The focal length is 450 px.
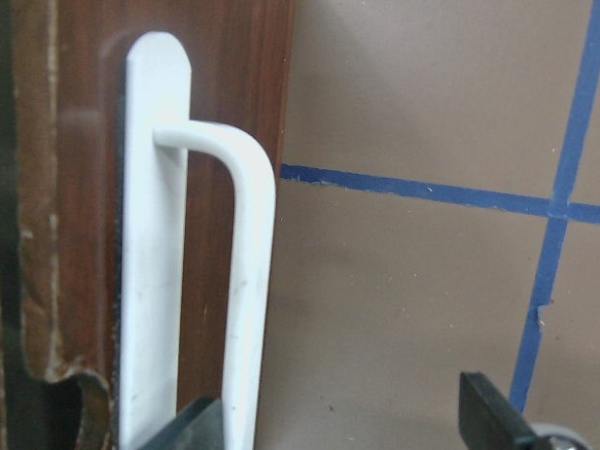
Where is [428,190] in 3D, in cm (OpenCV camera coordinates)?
(7.4, -2.0, 25.9)

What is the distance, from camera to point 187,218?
0.15 meters

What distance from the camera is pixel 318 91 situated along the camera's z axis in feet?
0.87

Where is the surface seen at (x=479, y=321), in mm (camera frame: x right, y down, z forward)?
(106, 57, 263)

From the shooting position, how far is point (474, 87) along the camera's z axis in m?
0.24

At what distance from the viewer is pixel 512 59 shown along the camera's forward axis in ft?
0.77

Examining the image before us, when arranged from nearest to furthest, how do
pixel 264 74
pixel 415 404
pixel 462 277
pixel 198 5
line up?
pixel 198 5, pixel 264 74, pixel 462 277, pixel 415 404

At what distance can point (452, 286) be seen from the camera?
26.4 centimetres

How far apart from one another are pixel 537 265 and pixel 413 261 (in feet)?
0.22

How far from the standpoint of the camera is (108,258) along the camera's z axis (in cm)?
11.4

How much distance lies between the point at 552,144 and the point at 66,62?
0.23 meters

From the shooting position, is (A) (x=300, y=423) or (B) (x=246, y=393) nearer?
(B) (x=246, y=393)

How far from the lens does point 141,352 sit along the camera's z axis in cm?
12.8

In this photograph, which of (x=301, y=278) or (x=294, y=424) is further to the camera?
(x=294, y=424)

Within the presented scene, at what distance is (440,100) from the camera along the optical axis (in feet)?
0.81

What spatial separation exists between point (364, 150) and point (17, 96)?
0.20m

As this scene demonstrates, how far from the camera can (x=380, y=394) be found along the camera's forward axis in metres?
0.29

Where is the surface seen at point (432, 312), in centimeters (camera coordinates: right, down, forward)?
(8.0, 5.3, 27.0)

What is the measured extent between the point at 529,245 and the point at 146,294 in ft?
0.69

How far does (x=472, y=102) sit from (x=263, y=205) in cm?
17.8

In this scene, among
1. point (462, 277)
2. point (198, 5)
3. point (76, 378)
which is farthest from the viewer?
point (462, 277)

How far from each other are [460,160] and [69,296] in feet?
0.69

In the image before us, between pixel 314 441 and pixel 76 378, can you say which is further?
pixel 314 441
